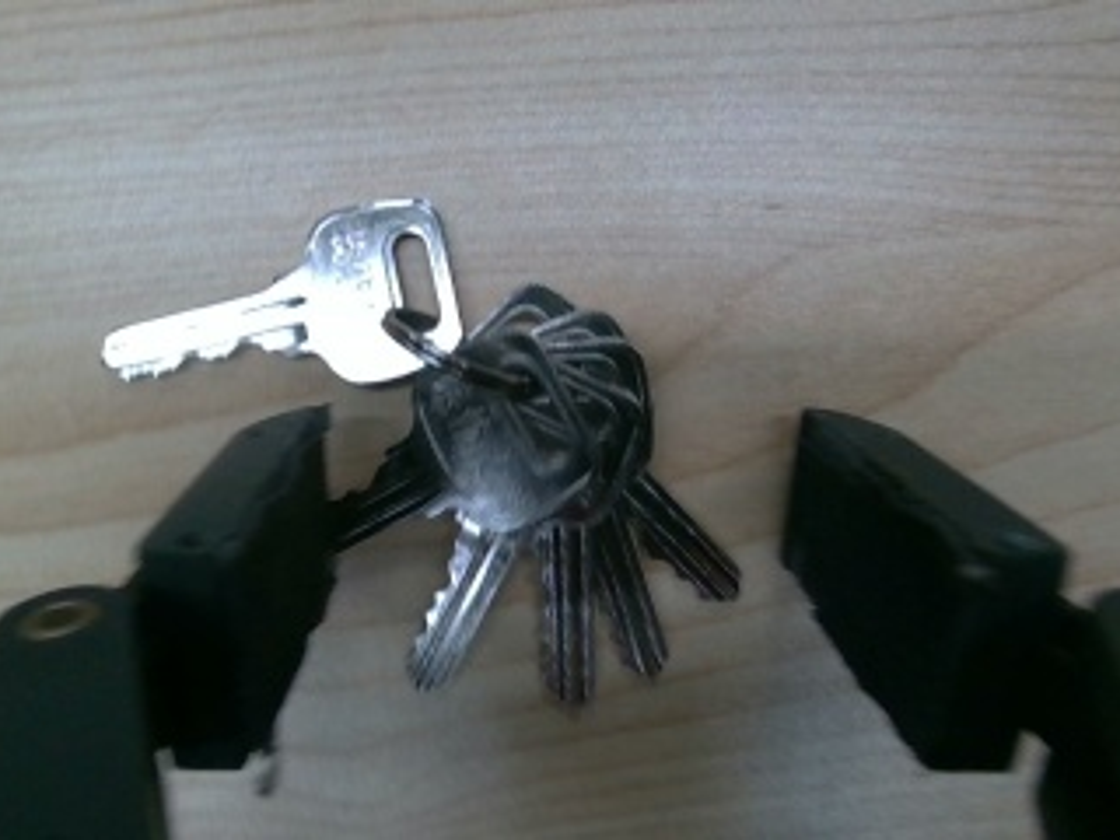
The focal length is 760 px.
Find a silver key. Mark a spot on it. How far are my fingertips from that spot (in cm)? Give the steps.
Where the fingertips would meet: at (559, 463), depth ≈ 11.2 cm
Silver key: at (316, 313), depth ≈ 10.4 cm
Ahead = object depth − fingertip depth = 10.4 − 11.2 = -0.8 cm
Right of the fingertips ≈ -3.4 cm
Down from the fingertips ≈ -2.1 cm
Distance = √(ahead² + right² + down²) = √((-0.8)² + (-3.4)² + (-2.1)²) = 4.1 cm
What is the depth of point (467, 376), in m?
0.098
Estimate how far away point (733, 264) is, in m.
0.102
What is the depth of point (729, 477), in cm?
10.5
